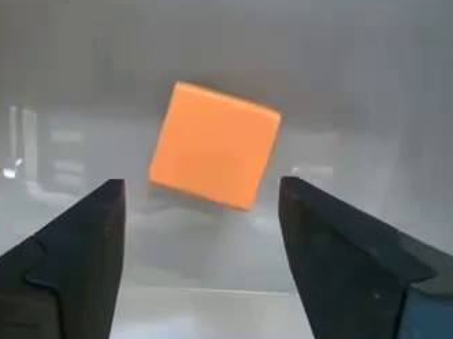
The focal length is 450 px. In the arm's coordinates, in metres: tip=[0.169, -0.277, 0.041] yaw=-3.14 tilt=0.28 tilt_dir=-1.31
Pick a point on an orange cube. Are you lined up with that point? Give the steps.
Orange cube: pixel (214, 145)
Spot straight below the gripper: (207, 178)
Error right in the image ≈ 0.002 m
Error up in the image ≈ 0.009 m
Image right, in the arm's axes = (cos(yaw), sin(yaw)) = (cos(-3.14), sin(-3.14)) = (-1.000, -0.002)
Image up, in the arm's axes = (-sin(yaw), cos(yaw)) = (0.002, -1.000)
Move = error right × image right + error up × image up = 0.002 × (-1.000, -0.002) + 0.009 × (0.002, -1.000) = (-0.002, -0.009) m
New position = tip + move = (0.169, -0.277) + (-0.002, -0.009) = (0.167, -0.286) m
Distance to move = √((-0.002)² + (-0.009)²) = 0.009 m
Lined up (within 0.02 m)? 0.009 < 0.02, so yes
